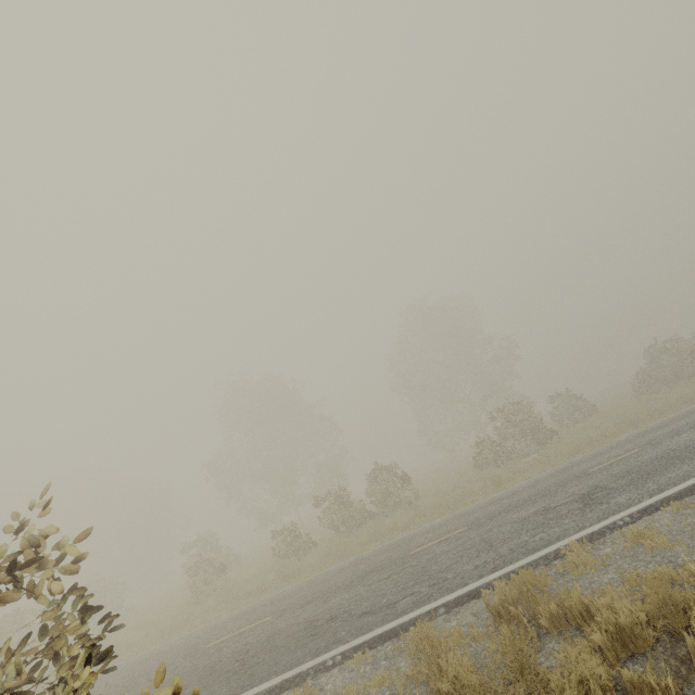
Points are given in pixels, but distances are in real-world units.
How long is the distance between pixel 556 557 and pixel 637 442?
25.8 feet

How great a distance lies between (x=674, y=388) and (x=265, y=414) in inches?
1229

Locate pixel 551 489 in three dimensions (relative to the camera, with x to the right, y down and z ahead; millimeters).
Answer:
(5974, 4158, 10195)

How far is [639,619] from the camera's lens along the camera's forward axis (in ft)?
12.1

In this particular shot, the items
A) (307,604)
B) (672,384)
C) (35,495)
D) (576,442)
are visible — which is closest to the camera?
(307,604)

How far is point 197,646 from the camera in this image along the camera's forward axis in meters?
9.45

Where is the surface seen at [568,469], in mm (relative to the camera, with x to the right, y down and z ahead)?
(7587, 4194, 11930)

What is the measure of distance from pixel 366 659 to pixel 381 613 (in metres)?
1.23

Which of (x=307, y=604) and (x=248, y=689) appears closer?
(x=248, y=689)

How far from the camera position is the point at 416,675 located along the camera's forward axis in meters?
4.58

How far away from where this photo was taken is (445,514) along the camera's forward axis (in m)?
14.2

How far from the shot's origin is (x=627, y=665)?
11.5 ft

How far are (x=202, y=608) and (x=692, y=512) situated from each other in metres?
17.9

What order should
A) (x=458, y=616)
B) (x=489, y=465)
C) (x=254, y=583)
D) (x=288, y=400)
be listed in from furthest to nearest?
(x=288, y=400) > (x=489, y=465) > (x=254, y=583) > (x=458, y=616)

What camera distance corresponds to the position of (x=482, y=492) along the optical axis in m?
15.2

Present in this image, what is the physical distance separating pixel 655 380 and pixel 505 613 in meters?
27.8

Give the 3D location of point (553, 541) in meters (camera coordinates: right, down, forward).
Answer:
(4.02, 3.78, 6.78)

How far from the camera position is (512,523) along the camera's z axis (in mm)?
8586

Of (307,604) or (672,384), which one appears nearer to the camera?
(307,604)

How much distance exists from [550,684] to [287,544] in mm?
17146

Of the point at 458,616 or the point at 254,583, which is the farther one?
the point at 254,583

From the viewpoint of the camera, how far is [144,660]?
34.1 ft
